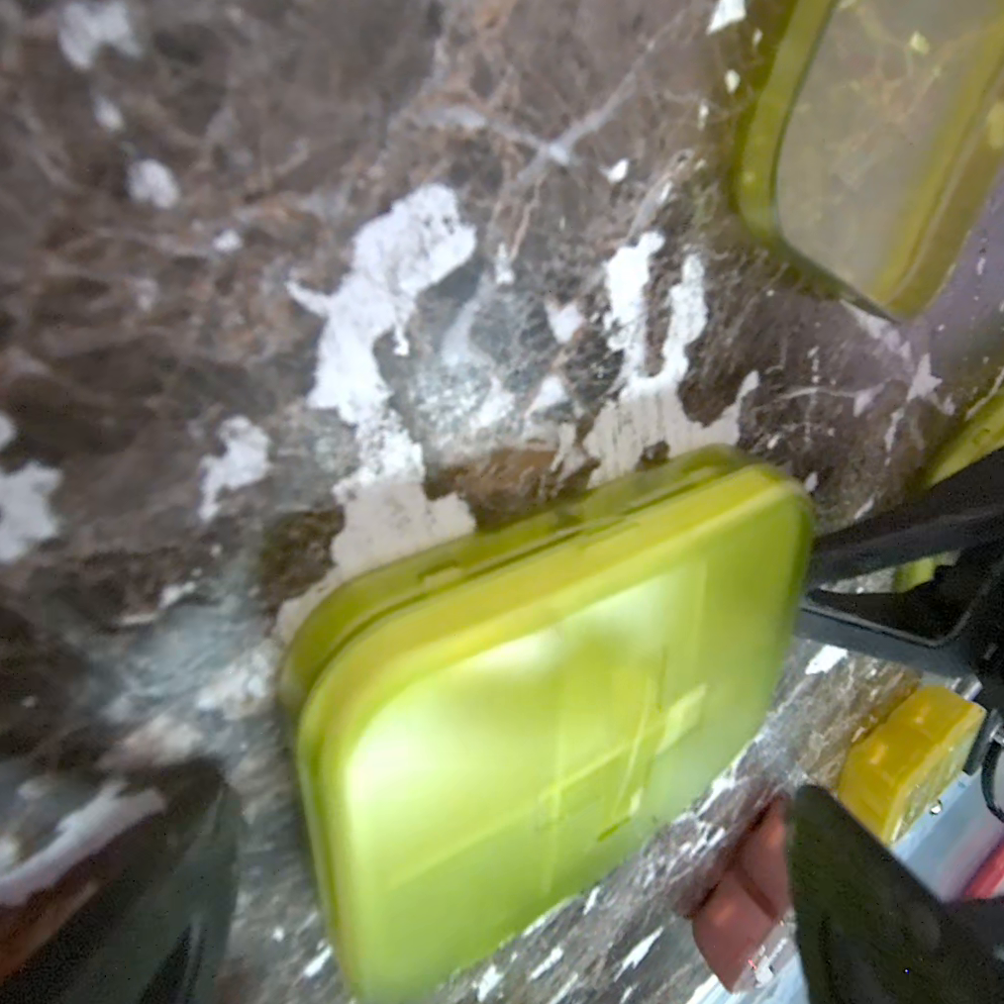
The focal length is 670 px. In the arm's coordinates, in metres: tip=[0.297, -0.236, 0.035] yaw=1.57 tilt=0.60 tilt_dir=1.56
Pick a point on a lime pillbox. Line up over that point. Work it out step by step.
Lime pillbox: pixel (541, 723)
Spot straight below the gripper: (502, 804)
Gap right in the picture ≈ 0.007 m
Gap up in the picture ≈ 0.011 m
Picture right, in the arm's axes = (cos(yaw), sin(yaw)) = (cos(1.57), sin(1.57)) = (0.001, 1.000)
Picture up, in the arm's axes = (-sin(yaw), cos(yaw)) = (-1.000, 0.001)
Move = gap right × picture right + gap up × picture up = 0.007 × (0.001, 1.000) + 0.011 × (-1.000, 0.001) = (-0.011, 0.007) m
New position = tip + move = (0.297, -0.236) + (-0.011, 0.007) = (0.286, -0.229) m
Length of the move = √((-0.011)² + 0.007²) = 0.013 m
Lined up to begin with (within 0.02 m)? 0.013 < 0.02, so yes
